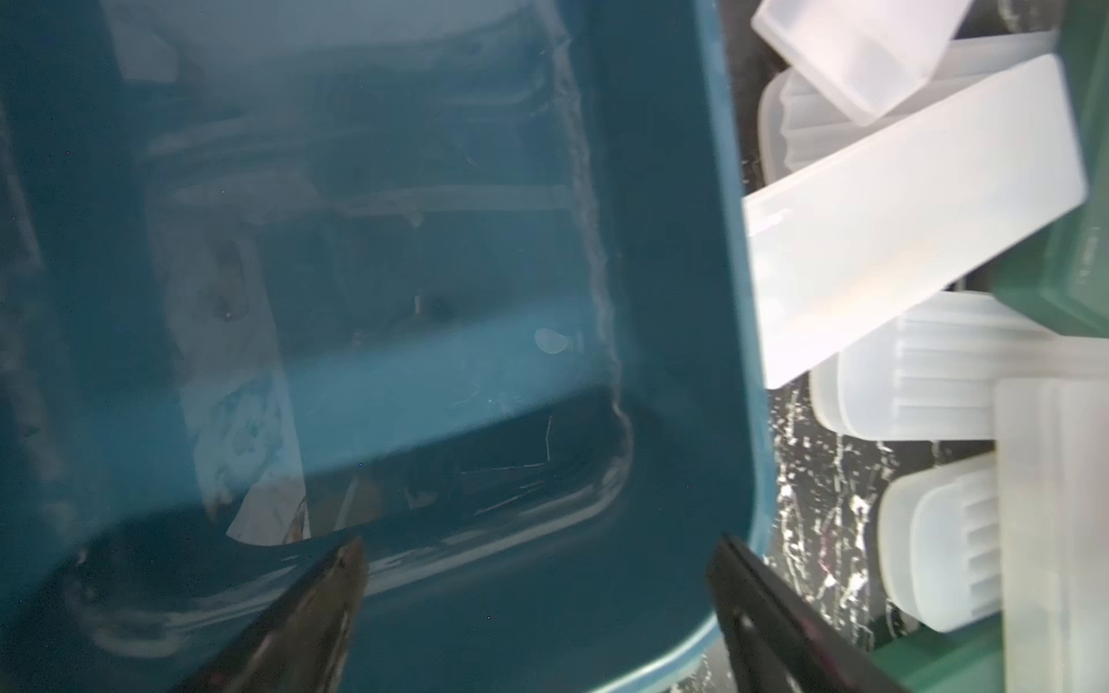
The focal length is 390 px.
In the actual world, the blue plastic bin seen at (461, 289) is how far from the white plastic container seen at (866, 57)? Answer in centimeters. Estimated: 19 cm.
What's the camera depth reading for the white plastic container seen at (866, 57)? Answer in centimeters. It's about 16 cm away.
